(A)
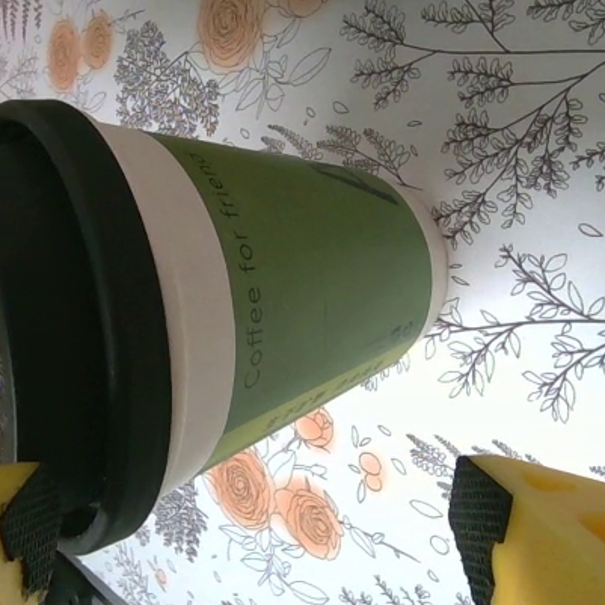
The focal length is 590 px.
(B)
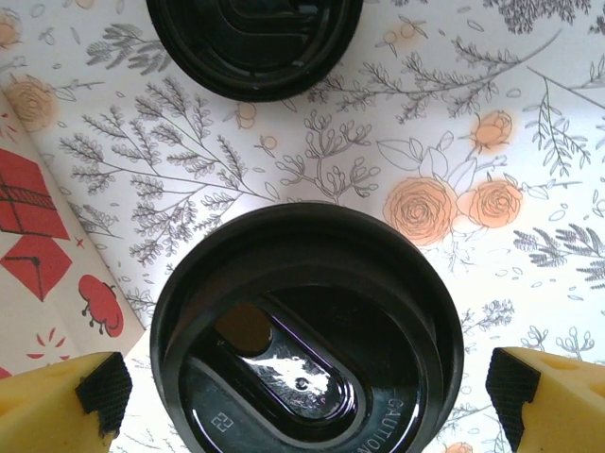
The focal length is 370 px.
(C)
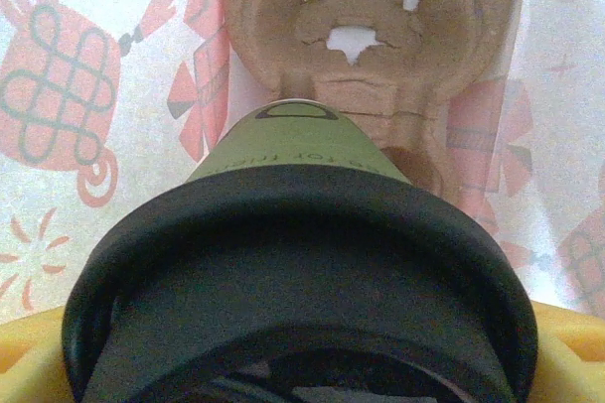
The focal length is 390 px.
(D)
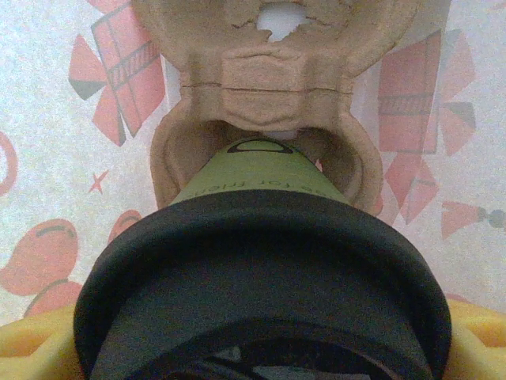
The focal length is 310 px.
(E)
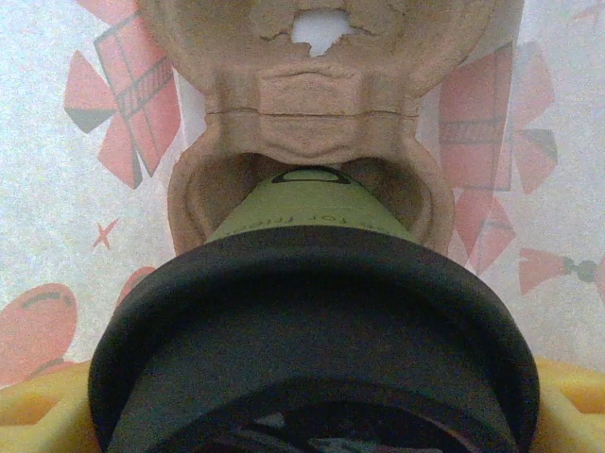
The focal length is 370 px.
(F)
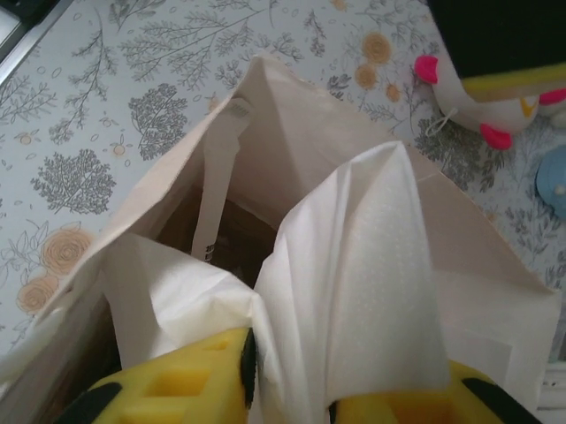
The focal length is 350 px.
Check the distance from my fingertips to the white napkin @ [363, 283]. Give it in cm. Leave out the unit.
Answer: 3.4
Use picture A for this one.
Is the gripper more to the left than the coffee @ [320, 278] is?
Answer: yes
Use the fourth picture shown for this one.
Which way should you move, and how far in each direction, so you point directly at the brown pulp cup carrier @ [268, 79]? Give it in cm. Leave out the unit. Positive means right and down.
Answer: [0.4, -6.1]
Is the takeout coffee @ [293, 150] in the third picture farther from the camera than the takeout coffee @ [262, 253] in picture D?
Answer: yes
